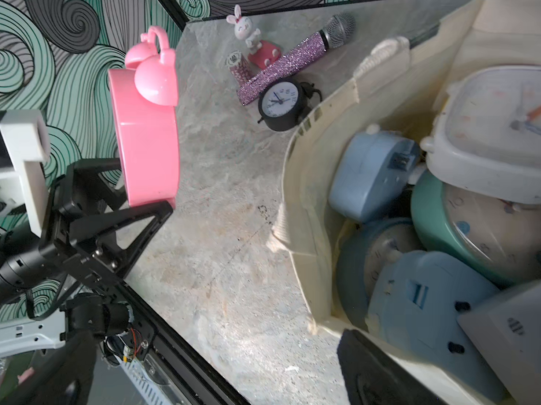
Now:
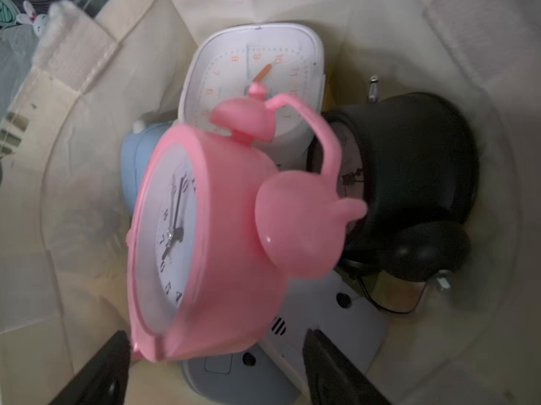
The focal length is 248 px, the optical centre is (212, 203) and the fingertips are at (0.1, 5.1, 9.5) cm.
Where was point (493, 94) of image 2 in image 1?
out of view
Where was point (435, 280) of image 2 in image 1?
out of view
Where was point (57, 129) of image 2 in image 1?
[329, 123]
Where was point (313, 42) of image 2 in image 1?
out of view
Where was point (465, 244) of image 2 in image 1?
out of view
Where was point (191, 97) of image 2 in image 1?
[451, 119]
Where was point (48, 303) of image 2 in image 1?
[310, 245]
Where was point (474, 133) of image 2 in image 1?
out of view
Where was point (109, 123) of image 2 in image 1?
[352, 123]
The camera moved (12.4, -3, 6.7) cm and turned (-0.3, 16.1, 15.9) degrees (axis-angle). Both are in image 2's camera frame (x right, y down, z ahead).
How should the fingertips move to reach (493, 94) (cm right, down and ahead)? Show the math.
In image 1: out of view, so can't triangulate
Depth ≈ 9.1 cm
Right of the camera ≈ 10.4 cm
Down from the camera ≈ -3.8 cm
From the fingertips = (right, down, depth) - fingertips = (10.4, -3.8, 9.1) - (0.1, 5.1, 9.5) = (10.3, -8.9, -0.4) cm
Is that point where the fingertips would close? no
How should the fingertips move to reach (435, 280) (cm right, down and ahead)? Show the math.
In image 1: out of view, so can't triangulate
Depth ≈ 10.6 cm
Right of the camera ≈ 9.6 cm
Down from the camera ≈ 3.1 cm
From the fingertips = (right, down, depth) - fingertips = (9.6, 3.1, 10.6) - (0.1, 5.1, 9.5) = (9.5, -2.0, 1.1) cm
Is that point where the fingertips would close? no
